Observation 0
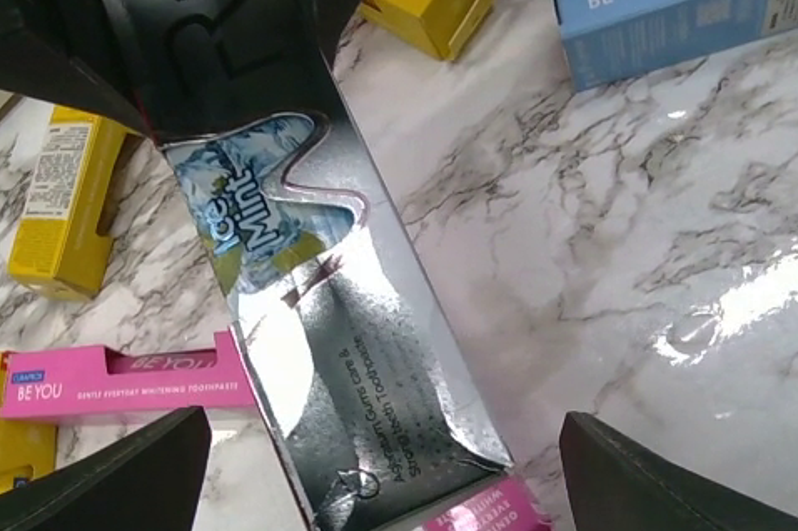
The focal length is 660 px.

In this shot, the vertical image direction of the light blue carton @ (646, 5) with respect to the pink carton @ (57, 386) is up.
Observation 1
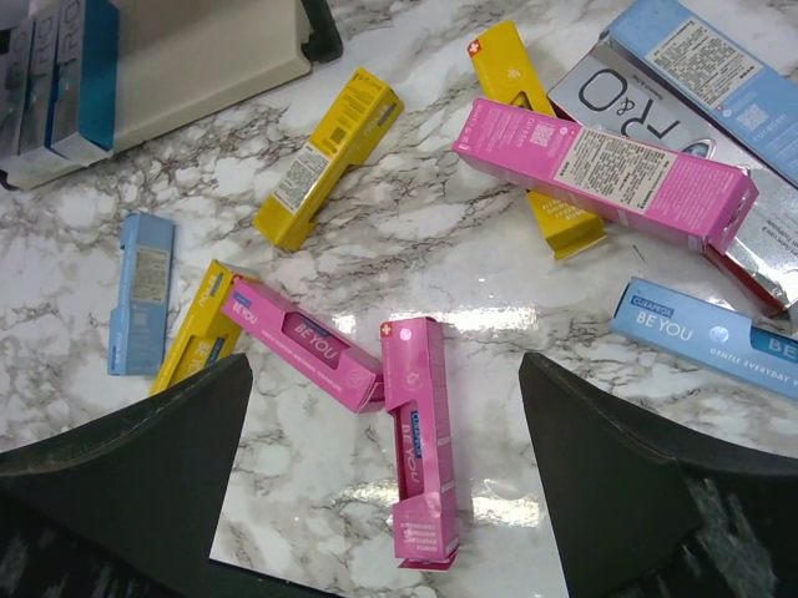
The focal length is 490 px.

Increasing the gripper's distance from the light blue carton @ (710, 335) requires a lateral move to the left.
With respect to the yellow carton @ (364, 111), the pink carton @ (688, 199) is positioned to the right in the frame.
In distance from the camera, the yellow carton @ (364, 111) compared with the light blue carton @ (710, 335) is farther.
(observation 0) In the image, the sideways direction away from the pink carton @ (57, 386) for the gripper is right.
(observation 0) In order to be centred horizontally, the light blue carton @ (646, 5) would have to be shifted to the left.
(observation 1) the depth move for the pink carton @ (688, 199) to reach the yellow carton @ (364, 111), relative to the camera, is farther
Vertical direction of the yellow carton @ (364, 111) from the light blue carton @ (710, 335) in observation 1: up
